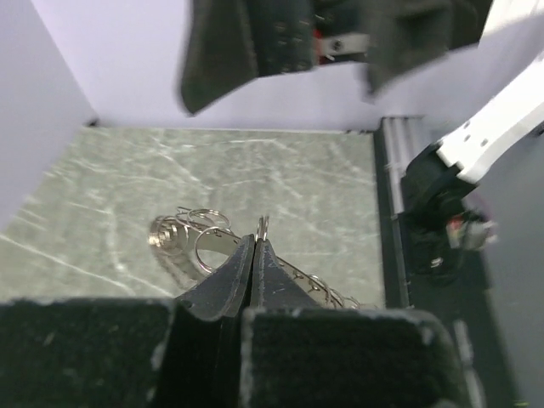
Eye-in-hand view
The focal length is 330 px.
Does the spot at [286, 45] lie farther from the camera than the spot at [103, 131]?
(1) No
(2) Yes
(1)

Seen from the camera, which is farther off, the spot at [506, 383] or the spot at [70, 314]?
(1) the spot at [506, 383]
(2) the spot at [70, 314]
(1)

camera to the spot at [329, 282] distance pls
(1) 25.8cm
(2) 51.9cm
(2)

